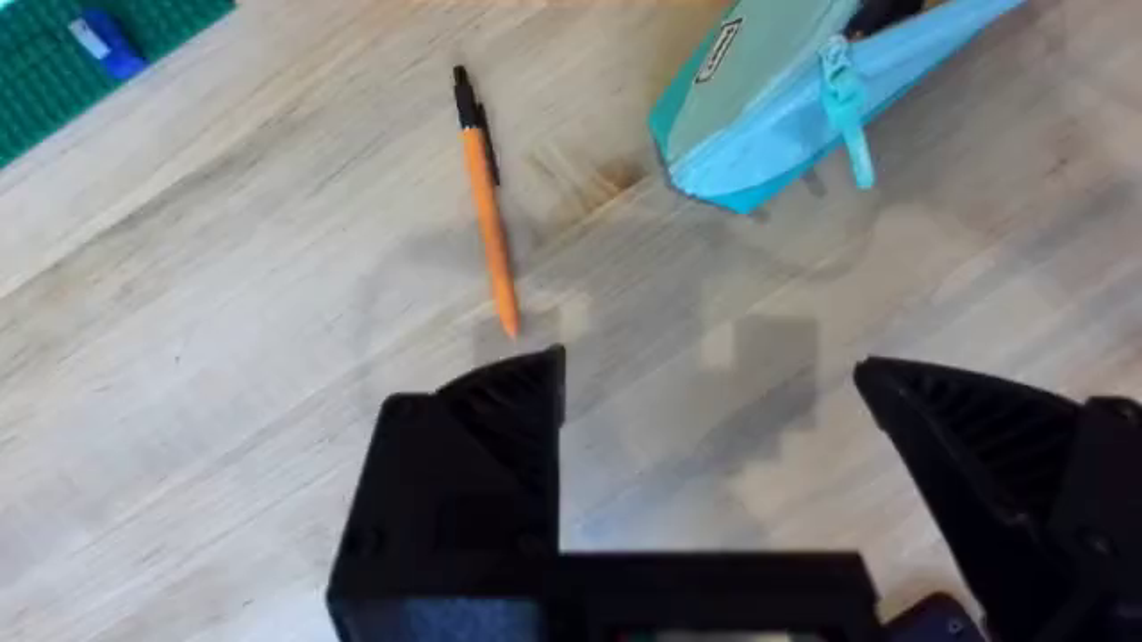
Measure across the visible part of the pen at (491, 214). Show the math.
Physical size ≈ 14.6 cm
Opposite edges: (463, 67), (514, 335)
Apparent size = √((514 − 463)² + (335 − 67)²) = 273 px
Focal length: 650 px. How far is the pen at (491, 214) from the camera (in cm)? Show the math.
Depth = focal length × physical size ÷ apparent size = 650 × 14.6 ÷ 273 = 34.8 cm
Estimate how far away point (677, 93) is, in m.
0.34
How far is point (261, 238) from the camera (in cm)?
35.5
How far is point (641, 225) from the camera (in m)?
0.36
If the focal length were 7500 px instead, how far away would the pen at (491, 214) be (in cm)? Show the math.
Depth = focal length × physical size ÷ apparent size = 7500 × 14.6 ÷ 273 = 401.1 cm
